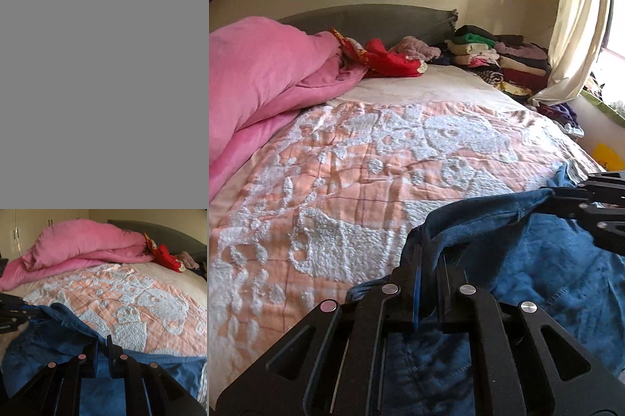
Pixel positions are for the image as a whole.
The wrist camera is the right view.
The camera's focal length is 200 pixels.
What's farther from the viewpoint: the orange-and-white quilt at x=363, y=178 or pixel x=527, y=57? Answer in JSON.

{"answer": "pixel x=527, y=57"}

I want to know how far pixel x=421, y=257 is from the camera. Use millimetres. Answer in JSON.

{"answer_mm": 105}

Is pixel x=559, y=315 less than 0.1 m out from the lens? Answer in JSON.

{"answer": false}

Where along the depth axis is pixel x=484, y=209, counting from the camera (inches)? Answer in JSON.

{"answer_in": 5.1}

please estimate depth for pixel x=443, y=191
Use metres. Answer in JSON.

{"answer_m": 0.250}

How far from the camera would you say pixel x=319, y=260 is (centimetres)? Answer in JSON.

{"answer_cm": 17.3}

